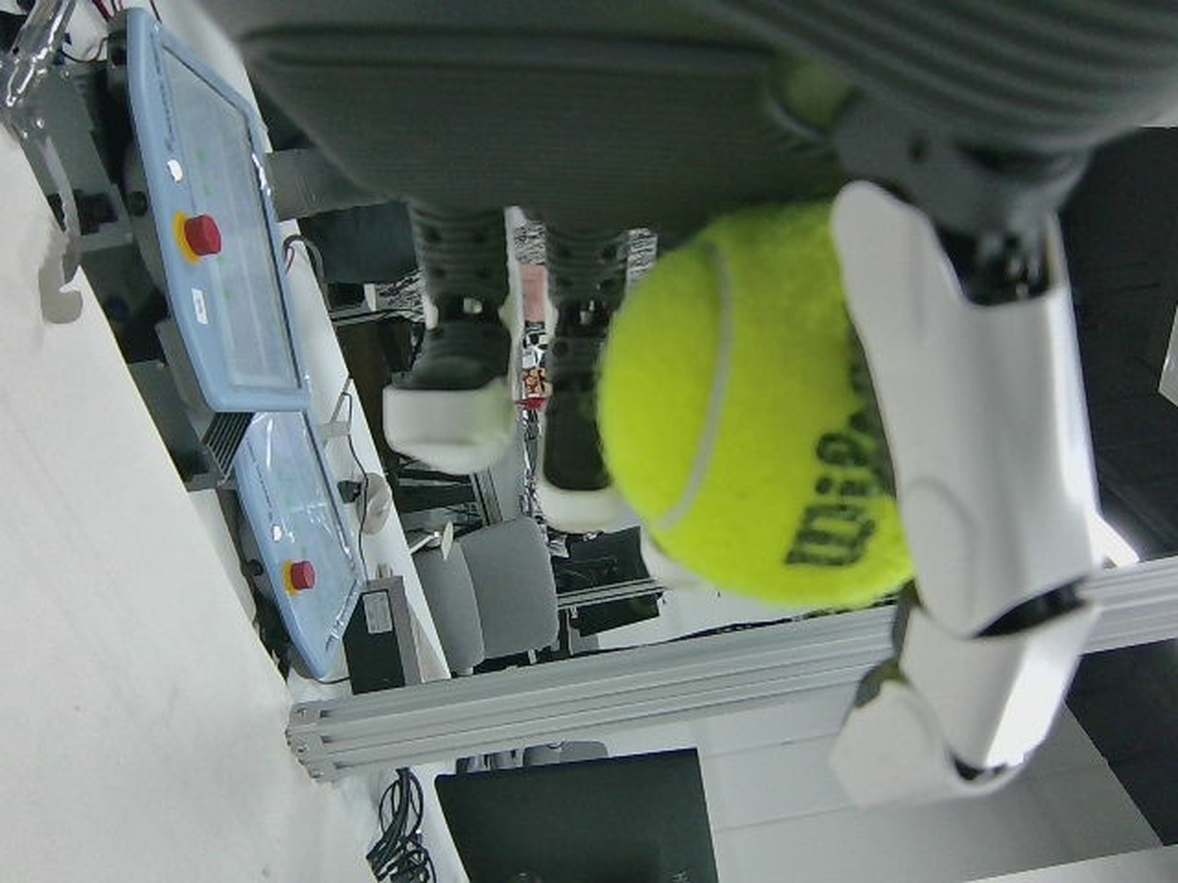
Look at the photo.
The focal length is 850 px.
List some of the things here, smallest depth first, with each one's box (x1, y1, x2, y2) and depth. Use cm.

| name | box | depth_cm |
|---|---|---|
| blue control panel | [127, 9, 309, 412] | 68.1 |
| blue control panel | [236, 412, 366, 679] | 90.4 |
| black monitor | [436, 749, 718, 883] | 105.7 |
| black box | [344, 576, 422, 694] | 107.1 |

